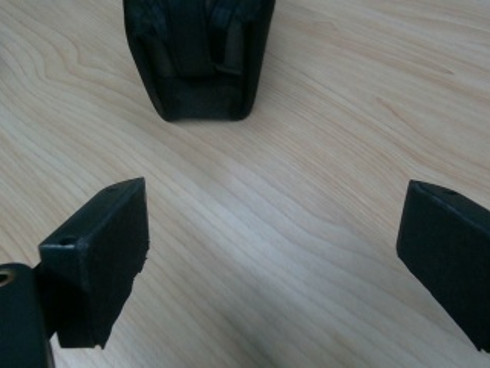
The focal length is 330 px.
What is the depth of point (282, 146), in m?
0.19
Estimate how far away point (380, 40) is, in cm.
25.5
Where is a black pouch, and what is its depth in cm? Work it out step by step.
Location: (198, 54)
Opposite edges: (135, 60), (262, 60)
Span in pixels = 262 - 135 = 127 px
Real span ≈ 6.7 cm
Depth = focal length * real span / span in pixels = 330 * 6.7 / 127 = 17.4 cm
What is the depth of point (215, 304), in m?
0.14
